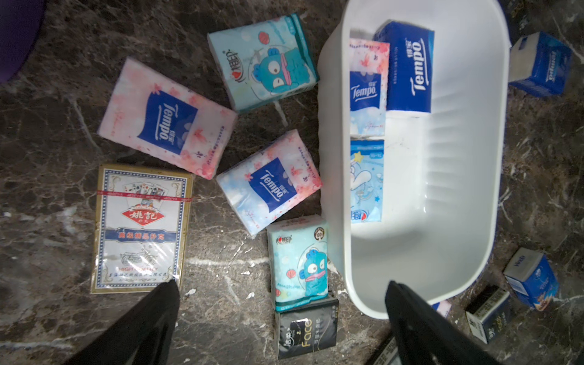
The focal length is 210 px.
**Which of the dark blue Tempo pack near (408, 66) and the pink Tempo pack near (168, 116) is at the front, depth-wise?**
The pink Tempo pack.

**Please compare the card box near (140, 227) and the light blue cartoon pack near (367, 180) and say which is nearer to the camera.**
The card box.

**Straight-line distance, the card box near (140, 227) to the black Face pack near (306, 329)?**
~16.8 centimeters.

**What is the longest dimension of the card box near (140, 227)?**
~8.7 centimeters.

